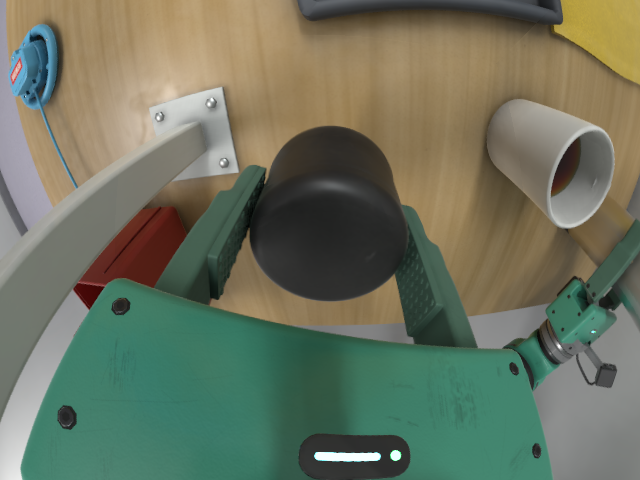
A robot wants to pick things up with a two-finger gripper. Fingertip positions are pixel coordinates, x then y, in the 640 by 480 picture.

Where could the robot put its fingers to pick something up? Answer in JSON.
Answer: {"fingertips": [[534, 211], [580, 112]]}

